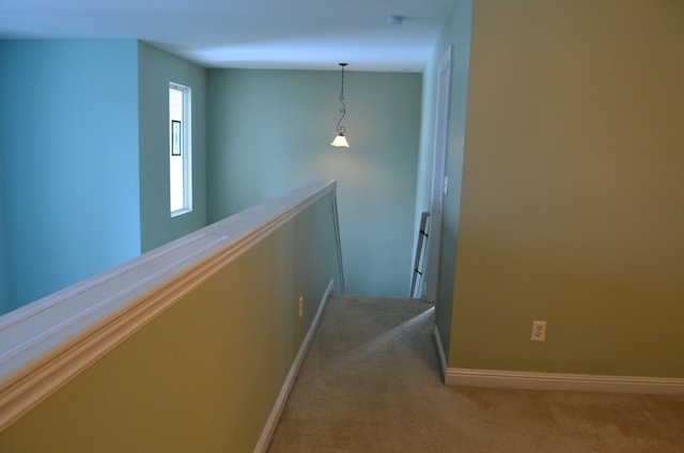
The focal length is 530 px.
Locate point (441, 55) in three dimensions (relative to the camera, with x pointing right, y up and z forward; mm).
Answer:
(740, 1270, 3928)

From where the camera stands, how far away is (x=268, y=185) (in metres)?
6.80

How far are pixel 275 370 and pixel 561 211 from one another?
5.24 ft

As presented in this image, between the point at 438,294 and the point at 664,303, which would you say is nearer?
the point at 664,303

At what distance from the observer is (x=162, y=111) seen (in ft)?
17.1

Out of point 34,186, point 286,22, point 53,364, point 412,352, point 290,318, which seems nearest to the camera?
point 53,364

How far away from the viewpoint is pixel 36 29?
167 inches

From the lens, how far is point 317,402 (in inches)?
102

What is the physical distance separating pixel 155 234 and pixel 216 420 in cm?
392

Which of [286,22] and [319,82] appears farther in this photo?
[319,82]

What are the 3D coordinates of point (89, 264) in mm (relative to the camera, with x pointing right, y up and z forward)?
(-2321, -348, 4871)

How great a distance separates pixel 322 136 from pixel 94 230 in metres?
3.00

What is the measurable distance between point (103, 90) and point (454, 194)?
135 inches

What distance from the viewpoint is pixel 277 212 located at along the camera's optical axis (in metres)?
2.31

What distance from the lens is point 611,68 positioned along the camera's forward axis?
255cm

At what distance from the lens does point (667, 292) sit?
271 cm

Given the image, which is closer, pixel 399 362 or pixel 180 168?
pixel 399 362

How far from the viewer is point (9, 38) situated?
15.4ft

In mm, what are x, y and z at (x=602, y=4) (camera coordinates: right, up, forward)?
(1230, 1048, 2508)

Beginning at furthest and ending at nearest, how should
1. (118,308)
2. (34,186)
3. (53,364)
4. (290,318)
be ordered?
(34,186) → (290,318) → (118,308) → (53,364)

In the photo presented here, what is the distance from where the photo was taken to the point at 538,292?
273 cm

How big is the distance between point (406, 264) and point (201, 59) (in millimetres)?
3468

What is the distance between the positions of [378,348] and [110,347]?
8.38ft
